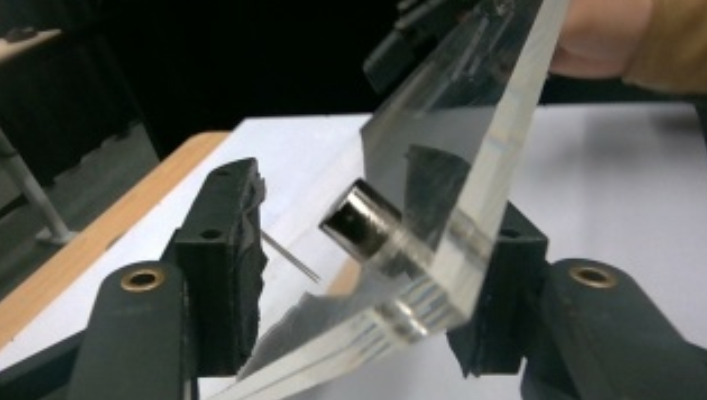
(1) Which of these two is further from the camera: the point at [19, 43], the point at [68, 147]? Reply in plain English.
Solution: Of the point at [19, 43] and the point at [68, 147], the one farther from the camera is the point at [68, 147].
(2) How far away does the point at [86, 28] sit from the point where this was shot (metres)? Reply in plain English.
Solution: Looking through the camera, the point at [86, 28] is about 1.26 metres away.
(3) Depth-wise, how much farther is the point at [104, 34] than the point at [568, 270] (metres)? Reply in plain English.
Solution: From the viewpoint, the point at [104, 34] is farther than the point at [568, 270] by approximately 1.24 metres.
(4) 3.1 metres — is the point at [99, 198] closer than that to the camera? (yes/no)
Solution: yes
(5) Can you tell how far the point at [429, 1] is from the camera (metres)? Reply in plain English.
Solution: From the viewpoint of this photo, the point at [429, 1] is 0.36 metres away.
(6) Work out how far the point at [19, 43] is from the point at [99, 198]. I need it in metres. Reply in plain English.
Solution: The vector from the point at [19, 43] to the point at [99, 198] has a length of 0.89 metres.
